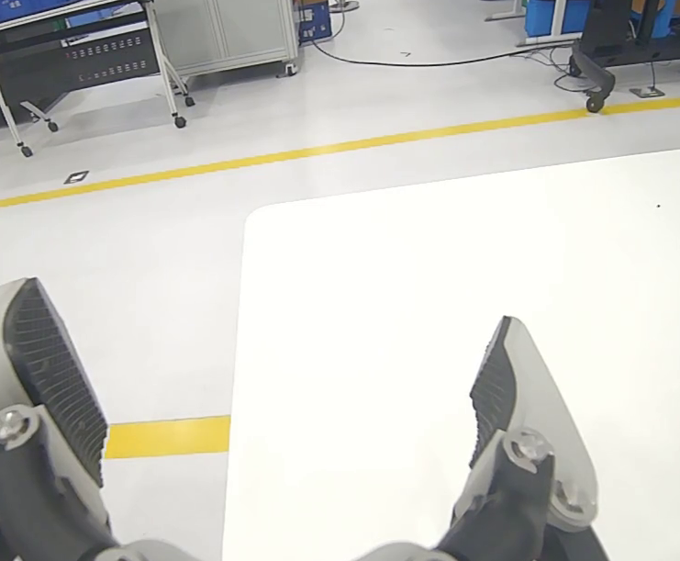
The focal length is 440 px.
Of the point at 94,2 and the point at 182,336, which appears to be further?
the point at 94,2

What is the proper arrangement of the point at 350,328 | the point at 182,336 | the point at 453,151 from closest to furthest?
1. the point at 350,328
2. the point at 182,336
3. the point at 453,151

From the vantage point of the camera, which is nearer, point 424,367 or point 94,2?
point 424,367

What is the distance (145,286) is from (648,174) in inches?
60.09

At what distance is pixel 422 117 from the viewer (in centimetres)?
234.9

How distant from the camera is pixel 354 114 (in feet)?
8.09

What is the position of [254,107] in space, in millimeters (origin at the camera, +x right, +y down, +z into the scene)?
(-530, -1077, 2721)

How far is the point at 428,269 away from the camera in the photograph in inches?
16.47

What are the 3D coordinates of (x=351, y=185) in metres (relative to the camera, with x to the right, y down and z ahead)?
(0.049, -0.413, 1.947)

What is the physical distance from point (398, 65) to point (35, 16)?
2.15 meters

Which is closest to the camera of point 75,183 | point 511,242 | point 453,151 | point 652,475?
point 652,475

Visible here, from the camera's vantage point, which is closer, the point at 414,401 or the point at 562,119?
the point at 414,401

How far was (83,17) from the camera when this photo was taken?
2.47 m

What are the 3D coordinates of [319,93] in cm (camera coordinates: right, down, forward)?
(-12.6, -116.1, 276.1)

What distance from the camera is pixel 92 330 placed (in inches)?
57.05

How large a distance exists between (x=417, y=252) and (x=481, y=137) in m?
1.89

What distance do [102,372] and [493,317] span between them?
1.31 meters

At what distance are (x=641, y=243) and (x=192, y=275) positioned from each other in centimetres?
144.6

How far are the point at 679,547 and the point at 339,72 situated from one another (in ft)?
10.28

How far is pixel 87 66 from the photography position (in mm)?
2527

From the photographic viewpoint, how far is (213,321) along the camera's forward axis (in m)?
1.43

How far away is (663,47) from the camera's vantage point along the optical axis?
86.58 inches

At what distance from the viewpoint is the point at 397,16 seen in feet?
12.56
